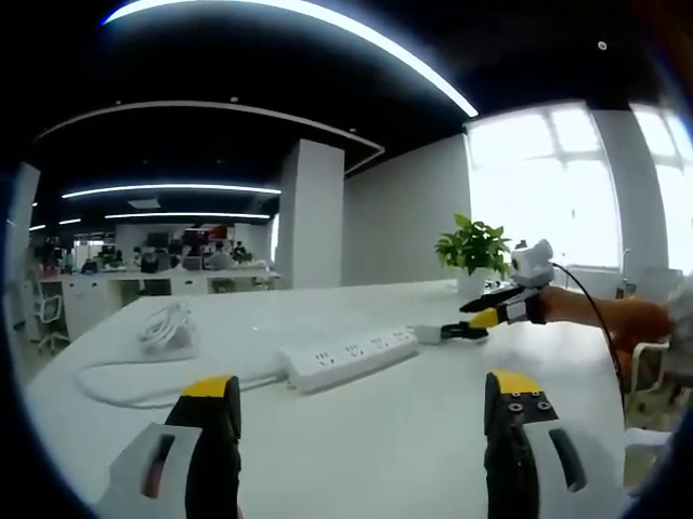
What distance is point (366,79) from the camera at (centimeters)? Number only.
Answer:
183
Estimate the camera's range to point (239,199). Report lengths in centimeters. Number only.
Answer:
461
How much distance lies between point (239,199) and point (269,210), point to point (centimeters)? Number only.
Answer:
77
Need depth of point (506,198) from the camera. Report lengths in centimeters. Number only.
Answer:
198
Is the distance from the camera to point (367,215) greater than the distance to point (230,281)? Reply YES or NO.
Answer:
YES
